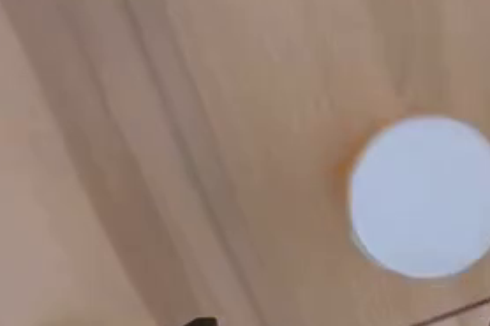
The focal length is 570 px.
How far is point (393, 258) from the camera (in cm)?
16.0
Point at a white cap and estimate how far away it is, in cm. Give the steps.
Position in the image: (429, 194)
Endpoints: (428, 117), (428, 277)
Apparent span = 277 − 117 = 160 px
Real span ≈ 4.5 cm
Depth = focal length × real span / apparent span = 570 × 4.5 / 160 = 16.0 cm
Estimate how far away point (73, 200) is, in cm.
26.1
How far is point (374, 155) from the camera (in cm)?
15.6
